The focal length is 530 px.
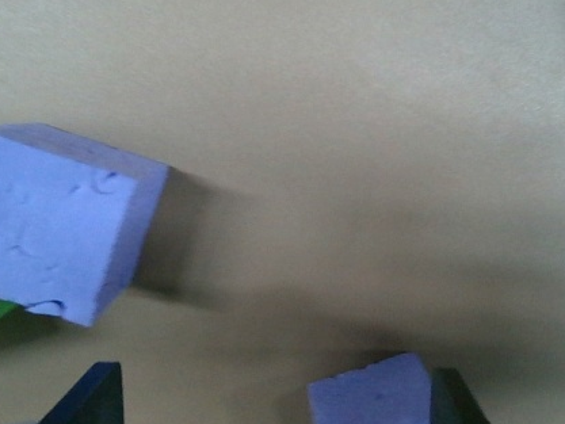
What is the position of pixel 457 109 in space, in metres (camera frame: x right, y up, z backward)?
(0.085, 0.050, -0.249)

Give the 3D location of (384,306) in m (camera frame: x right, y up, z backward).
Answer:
(0.052, -0.048, -0.266)

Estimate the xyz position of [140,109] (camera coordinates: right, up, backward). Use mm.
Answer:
(-66, 48, -246)

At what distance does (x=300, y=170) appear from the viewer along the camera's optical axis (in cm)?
25.3

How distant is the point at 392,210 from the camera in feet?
0.84

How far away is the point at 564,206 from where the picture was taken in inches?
10.22

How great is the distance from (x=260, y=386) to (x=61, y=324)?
0.10 metres

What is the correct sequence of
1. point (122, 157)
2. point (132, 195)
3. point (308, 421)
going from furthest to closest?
point (308, 421), point (122, 157), point (132, 195)

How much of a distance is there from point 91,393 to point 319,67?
0.17m

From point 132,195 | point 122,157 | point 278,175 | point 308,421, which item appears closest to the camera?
point 132,195

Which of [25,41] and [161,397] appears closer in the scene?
[25,41]

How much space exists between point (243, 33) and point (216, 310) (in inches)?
5.29

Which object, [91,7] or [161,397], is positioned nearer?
[91,7]

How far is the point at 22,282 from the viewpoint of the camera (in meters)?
0.20

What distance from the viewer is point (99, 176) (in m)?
0.19

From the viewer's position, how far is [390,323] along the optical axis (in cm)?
26.8

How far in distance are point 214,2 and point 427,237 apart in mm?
152

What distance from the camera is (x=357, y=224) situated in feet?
0.85

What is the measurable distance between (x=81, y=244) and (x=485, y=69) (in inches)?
7.71

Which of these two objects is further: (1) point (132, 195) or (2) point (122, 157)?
(2) point (122, 157)

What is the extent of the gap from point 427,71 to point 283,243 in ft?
0.35

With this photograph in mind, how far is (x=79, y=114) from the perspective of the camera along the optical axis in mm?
246

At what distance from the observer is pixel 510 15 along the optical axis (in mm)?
242
